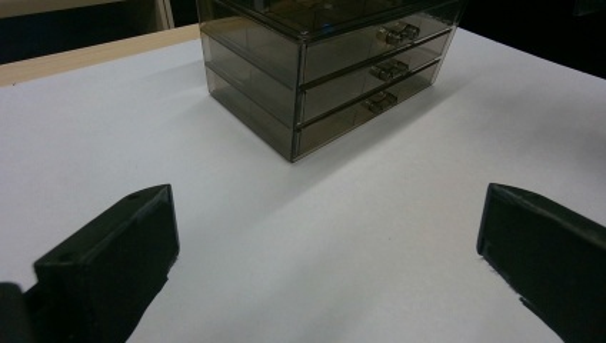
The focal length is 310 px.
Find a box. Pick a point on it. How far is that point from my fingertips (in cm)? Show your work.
Where the fingertips would meet: at (329, 192), depth ≈ 11.4 cm
Box: at (322, 65), depth ≈ 21.7 cm
Ahead = object depth - fingertip depth = 21.7 - 11.4 = 10.3 cm
Right of the fingertips ≈ 0.4 cm
Down from the fingertips ≈ -8.2 cm
Straight-line distance = √(ahead² + right² + down²) = √(10.3² + 0.4² + (-8.2)²) = 13.2 cm
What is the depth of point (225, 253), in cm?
20.3
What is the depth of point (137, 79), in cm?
33.6
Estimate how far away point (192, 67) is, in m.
0.362
